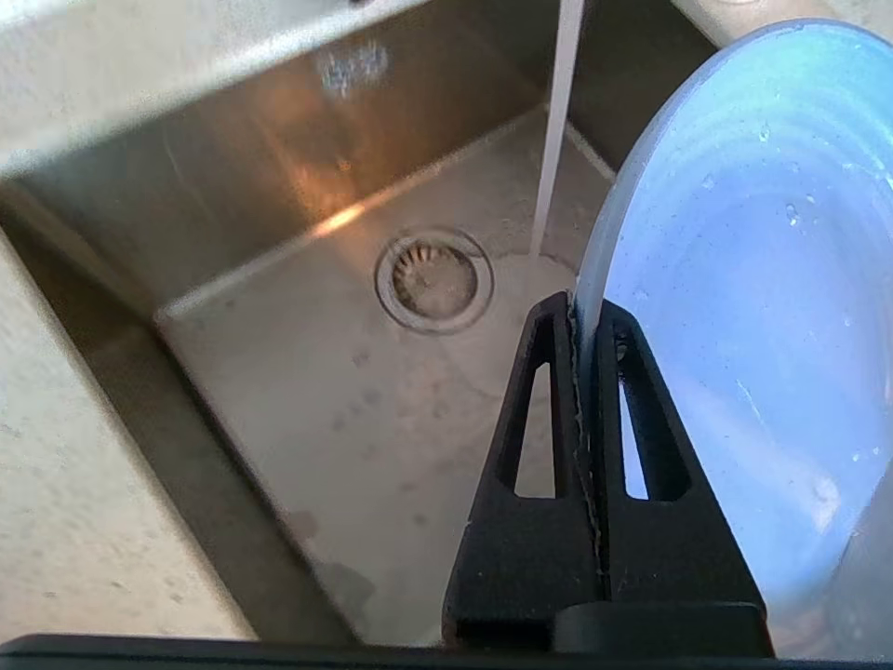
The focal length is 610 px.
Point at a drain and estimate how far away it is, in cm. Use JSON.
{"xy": [433, 277], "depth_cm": 60.9}
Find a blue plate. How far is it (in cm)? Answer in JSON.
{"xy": [796, 247], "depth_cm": 21.7}
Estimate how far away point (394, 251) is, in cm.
61.2
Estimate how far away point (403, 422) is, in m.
0.552
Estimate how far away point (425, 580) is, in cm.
50.6
